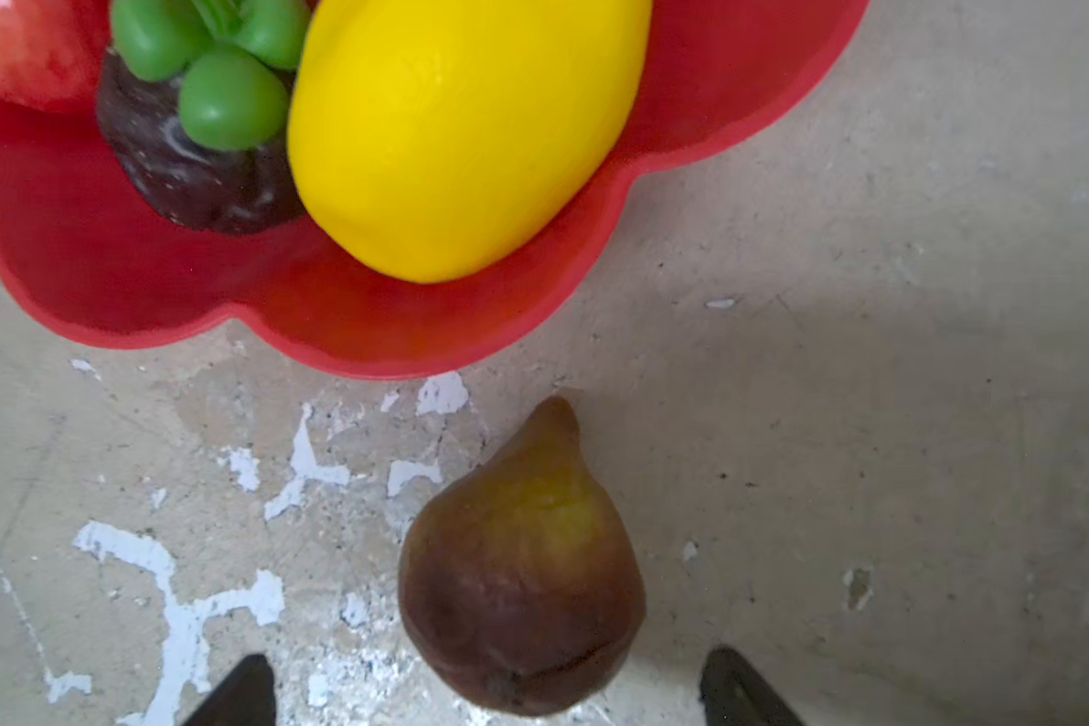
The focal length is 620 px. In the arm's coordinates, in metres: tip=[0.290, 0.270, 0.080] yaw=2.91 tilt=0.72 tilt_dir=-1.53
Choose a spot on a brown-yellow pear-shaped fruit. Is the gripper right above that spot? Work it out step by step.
Brown-yellow pear-shaped fruit: at (519, 582)
Where the gripper would land: (506, 651)
Offset right in the image ≈ 0.003 m
Offset up in the image ≈ 0.012 m
Image right, in the arm's axes = (cos(yaw), sin(yaw)) = (cos(2.91), sin(2.91)) = (-0.973, 0.230)
Image up, in the arm's axes = (-sin(yaw), cos(yaw)) = (-0.230, -0.973)
Move = offset right × image right + offset up × image up = 0.003 × (-0.973, 0.230) + 0.012 × (-0.230, -0.973) = (-0.006, -0.011) m
Target = tip + move = (0.290, 0.270) + (-0.006, -0.011) = (0.284, 0.259) m
Distance to move = √((-0.006)² + (-0.011)²) = 0.013 m
Lined up (within 0.02 m)? 0.013 < 0.02, so yes
